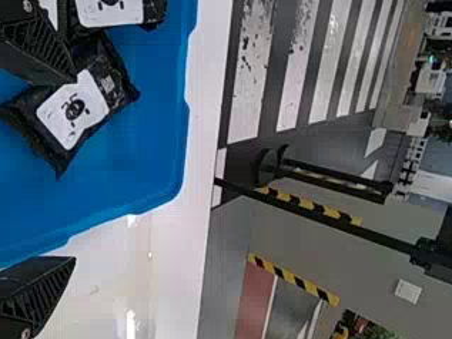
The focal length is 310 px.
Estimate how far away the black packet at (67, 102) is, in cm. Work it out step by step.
Real span ≈ 13.1 cm
Opposite edges: (28, 142), (117, 53)
Apparent span = √((117 - 28)² + (142 - 53)²) = 126 px
Distance = focal length × real span / apparent span = 310 × 13.1 / 126 = 32.2 cm
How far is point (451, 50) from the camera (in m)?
7.308
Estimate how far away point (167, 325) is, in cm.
60.2
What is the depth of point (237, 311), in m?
3.037
